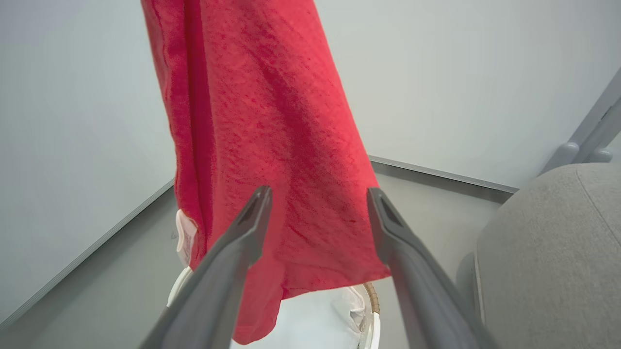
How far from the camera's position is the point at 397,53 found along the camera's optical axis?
0.535m

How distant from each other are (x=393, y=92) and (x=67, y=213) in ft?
2.483

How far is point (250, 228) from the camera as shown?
0.280 feet

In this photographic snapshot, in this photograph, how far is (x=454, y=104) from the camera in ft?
1.821

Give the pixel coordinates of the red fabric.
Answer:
(272, 120)

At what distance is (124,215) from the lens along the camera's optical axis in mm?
563

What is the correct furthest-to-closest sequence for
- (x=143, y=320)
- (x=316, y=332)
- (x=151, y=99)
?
(x=151, y=99)
(x=143, y=320)
(x=316, y=332)

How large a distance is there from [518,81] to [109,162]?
883 mm

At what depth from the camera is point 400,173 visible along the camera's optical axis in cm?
79.0

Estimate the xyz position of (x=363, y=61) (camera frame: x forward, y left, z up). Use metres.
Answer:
(0.573, -0.130, 0.273)

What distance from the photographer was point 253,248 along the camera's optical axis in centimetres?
8.7

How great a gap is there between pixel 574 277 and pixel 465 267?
1.106 ft

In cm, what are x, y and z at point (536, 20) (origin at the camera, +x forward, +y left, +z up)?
(41.0, -41.6, 28.3)

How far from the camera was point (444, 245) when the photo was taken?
0.581m

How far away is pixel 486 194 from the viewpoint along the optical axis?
2.326ft

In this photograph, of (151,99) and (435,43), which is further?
(151,99)

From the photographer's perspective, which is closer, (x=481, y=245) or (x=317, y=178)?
(x=317, y=178)

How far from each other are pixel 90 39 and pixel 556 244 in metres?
0.775
